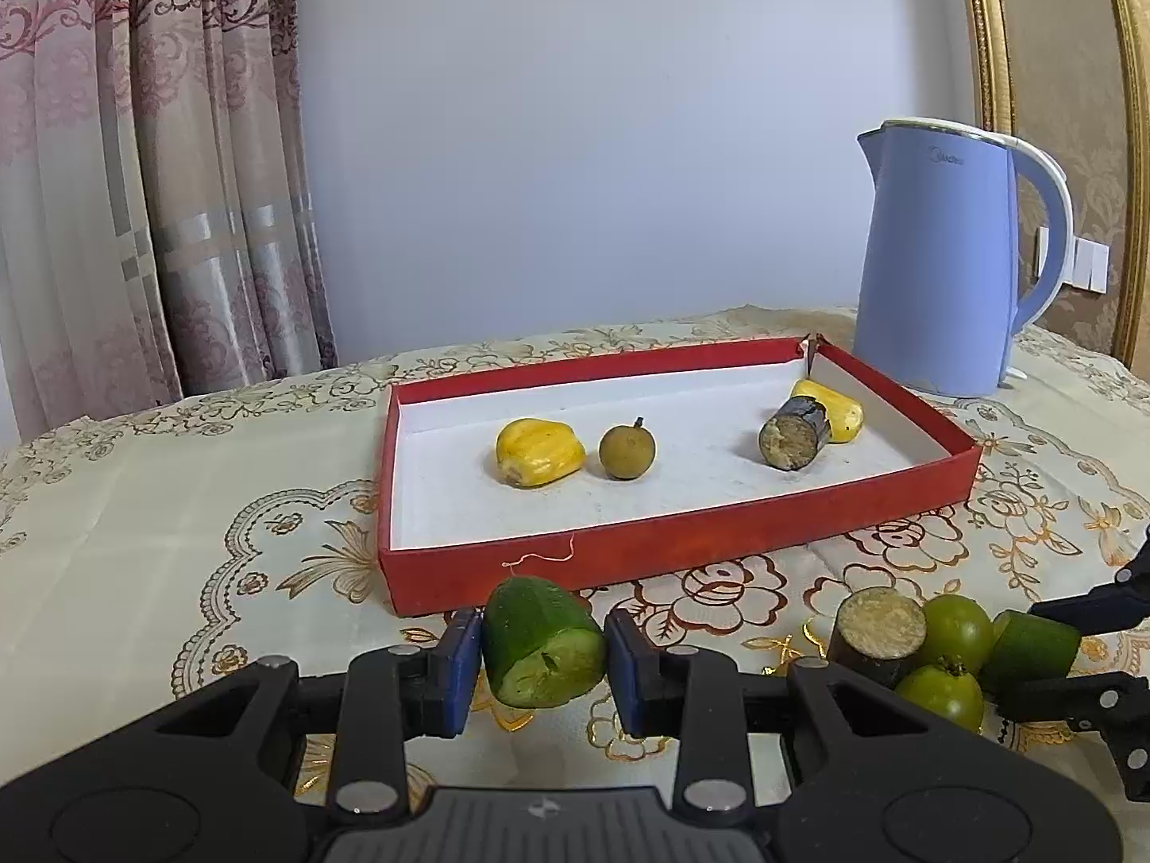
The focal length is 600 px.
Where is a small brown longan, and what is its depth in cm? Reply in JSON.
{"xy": [627, 452], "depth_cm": 30.7}
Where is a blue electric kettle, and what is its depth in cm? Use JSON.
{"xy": [937, 261], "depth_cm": 37.6}
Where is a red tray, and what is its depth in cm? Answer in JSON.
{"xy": [675, 543], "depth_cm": 24.1}
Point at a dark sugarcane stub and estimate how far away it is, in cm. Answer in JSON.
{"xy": [794, 440], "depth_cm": 30.8}
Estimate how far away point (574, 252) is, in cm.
106.0
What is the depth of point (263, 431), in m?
0.412
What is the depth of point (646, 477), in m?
0.319
